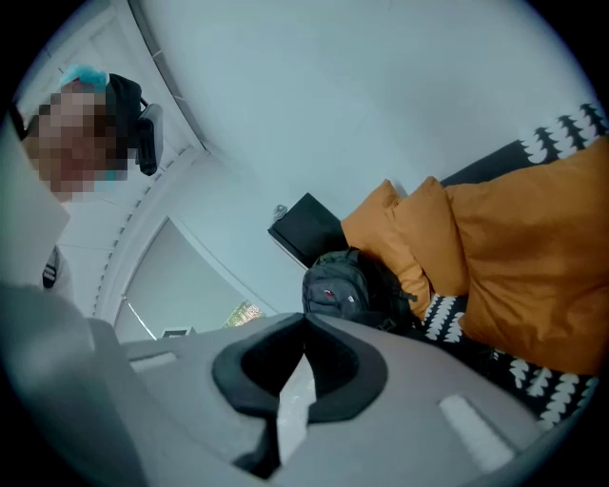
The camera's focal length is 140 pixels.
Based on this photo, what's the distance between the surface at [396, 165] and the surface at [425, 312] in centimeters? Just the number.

55.4

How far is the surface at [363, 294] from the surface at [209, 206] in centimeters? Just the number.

220.6

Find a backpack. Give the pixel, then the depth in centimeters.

[348, 284], 44.7 centimeters

